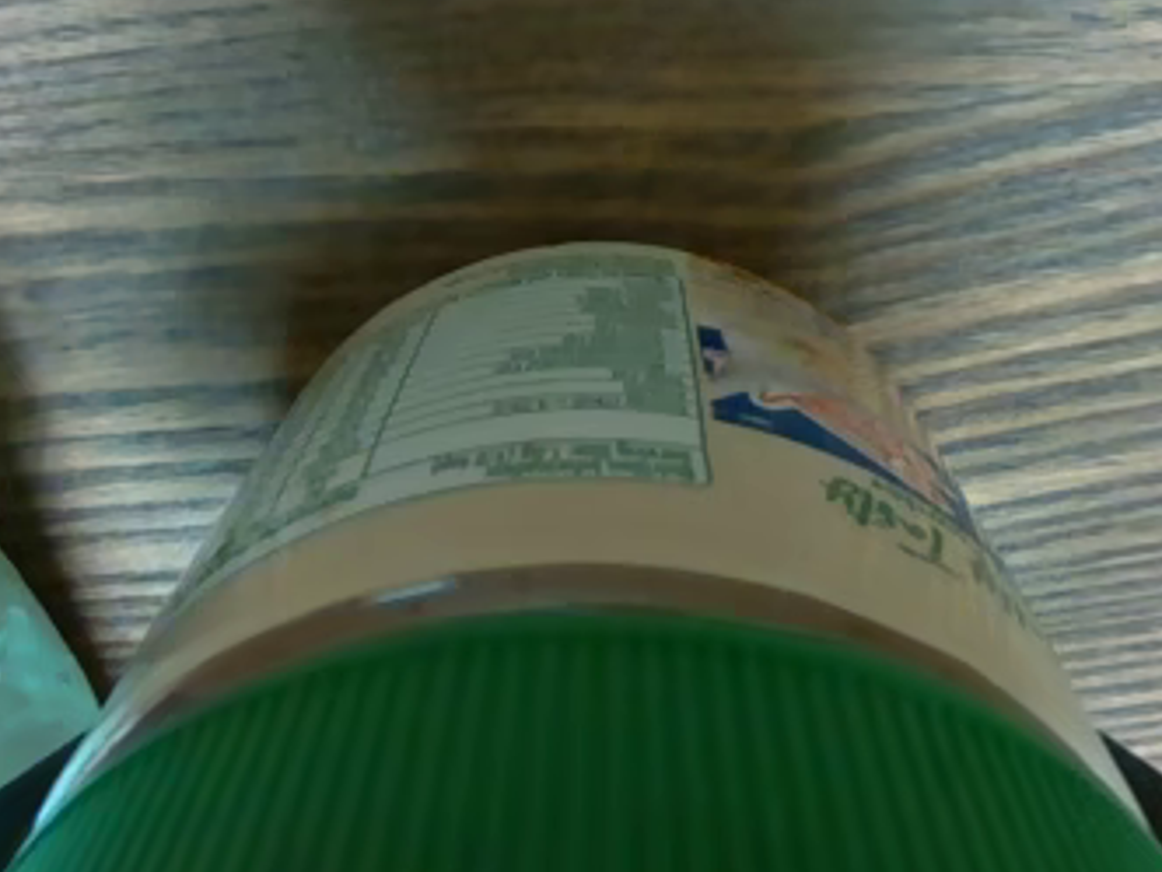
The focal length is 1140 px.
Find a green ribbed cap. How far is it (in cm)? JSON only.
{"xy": [533, 793], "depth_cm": 5.0}
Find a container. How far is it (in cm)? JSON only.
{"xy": [596, 702], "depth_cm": 5.4}
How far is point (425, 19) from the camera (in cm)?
10.0
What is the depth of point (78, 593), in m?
0.121
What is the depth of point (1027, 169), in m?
0.105
